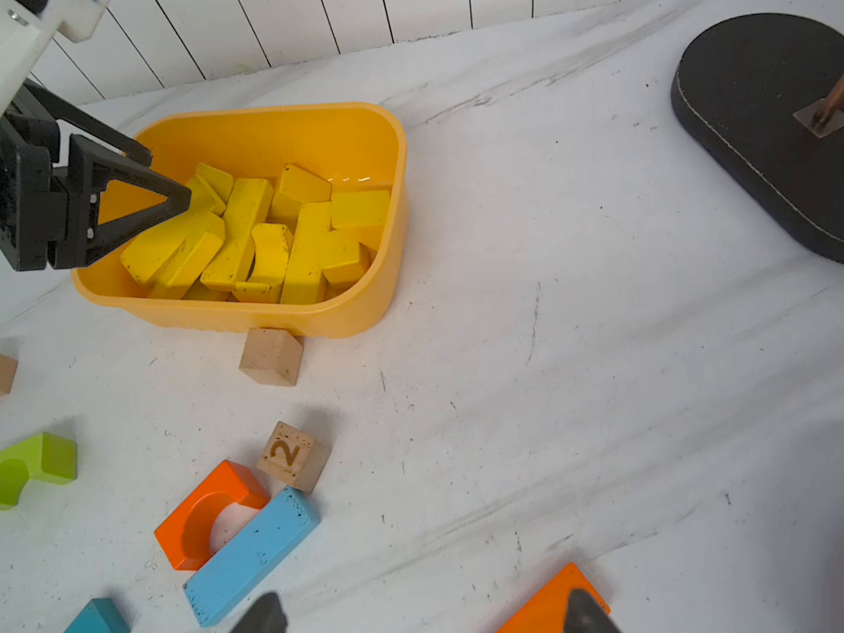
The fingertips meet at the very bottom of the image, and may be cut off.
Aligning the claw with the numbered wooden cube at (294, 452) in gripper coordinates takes 0.080 m to the left and 0.101 m down.
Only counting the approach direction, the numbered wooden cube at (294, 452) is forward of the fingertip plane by 0.176 m.
